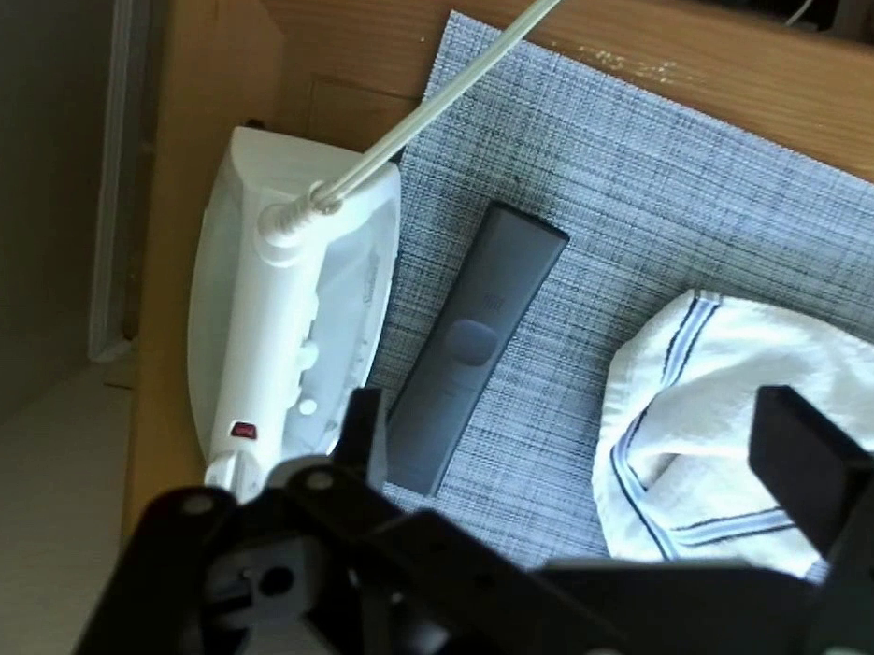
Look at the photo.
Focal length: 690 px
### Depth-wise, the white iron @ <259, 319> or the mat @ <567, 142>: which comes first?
white iron

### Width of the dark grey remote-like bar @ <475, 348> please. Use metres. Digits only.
0.044

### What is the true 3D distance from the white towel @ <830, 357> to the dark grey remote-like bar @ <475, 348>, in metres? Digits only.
0.228

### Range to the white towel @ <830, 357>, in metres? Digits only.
0.438

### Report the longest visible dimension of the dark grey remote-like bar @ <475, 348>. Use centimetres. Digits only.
19.0

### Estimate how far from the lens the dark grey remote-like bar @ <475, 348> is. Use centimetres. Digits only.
42.1

